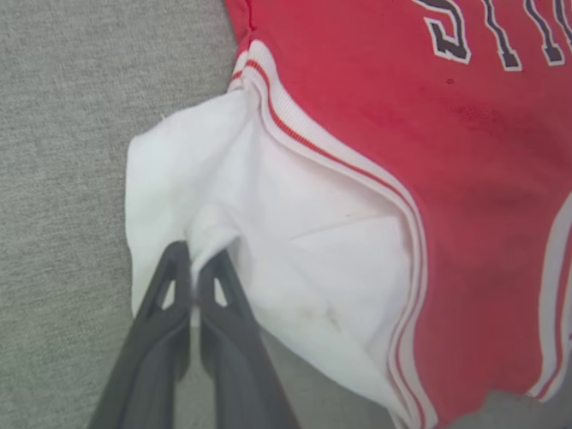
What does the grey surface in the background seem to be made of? Woven fabric
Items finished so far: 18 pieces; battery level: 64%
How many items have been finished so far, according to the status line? 18 pieces
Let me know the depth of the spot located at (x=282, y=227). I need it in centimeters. Its depth is about 15.1 centimetres.
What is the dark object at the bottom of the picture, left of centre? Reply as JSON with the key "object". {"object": "gripper"}
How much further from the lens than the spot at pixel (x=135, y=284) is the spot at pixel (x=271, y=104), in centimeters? 3.1 centimetres more distance.
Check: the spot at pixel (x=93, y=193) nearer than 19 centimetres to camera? Yes.
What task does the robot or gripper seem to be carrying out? Handling or folding clothing
